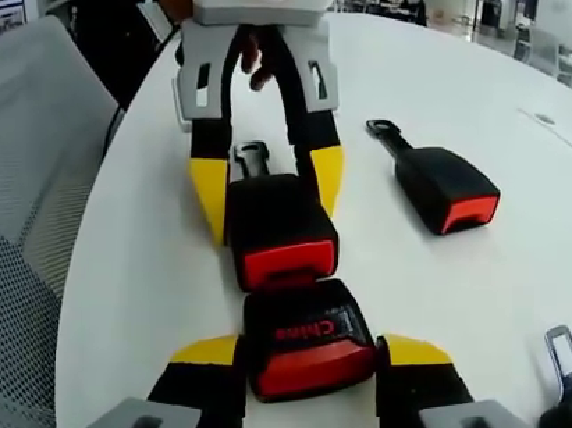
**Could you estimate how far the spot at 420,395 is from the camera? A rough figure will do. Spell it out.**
Six centimetres.

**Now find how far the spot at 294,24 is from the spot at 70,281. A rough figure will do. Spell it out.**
Twenty-two centimetres.

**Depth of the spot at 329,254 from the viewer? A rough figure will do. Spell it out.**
Fourteen centimetres.

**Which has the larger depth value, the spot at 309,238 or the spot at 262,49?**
The spot at 262,49.

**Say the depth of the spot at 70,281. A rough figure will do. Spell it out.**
Sixteen centimetres.

